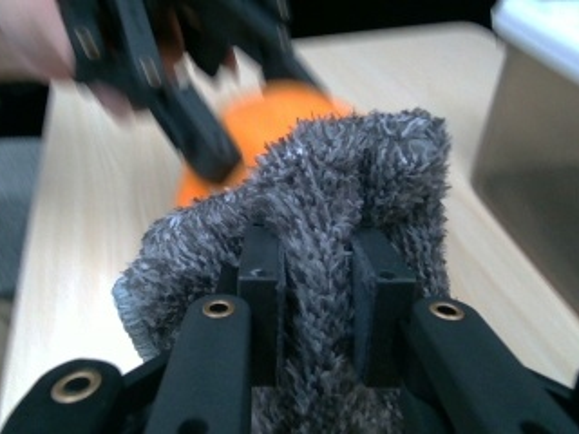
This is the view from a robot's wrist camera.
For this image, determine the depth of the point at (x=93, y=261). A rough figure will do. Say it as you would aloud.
Ten inches.
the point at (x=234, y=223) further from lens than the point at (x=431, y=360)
Yes.
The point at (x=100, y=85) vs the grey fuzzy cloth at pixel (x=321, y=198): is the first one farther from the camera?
Yes.
